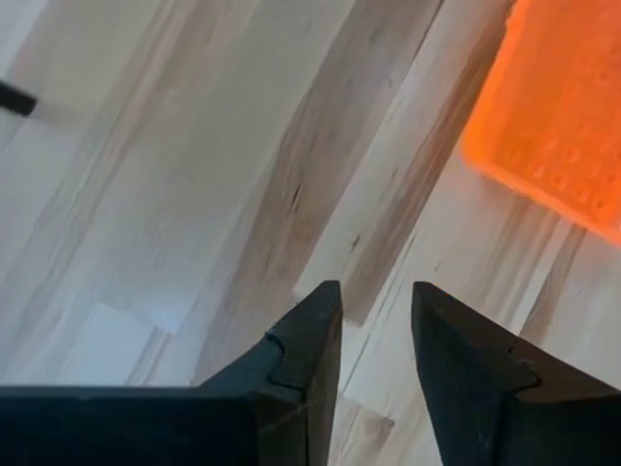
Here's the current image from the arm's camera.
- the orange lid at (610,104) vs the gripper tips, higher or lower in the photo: higher
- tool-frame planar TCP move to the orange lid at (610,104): right: 15 cm; up: 4 cm
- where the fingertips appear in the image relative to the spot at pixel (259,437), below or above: above
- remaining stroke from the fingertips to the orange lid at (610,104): 17 cm
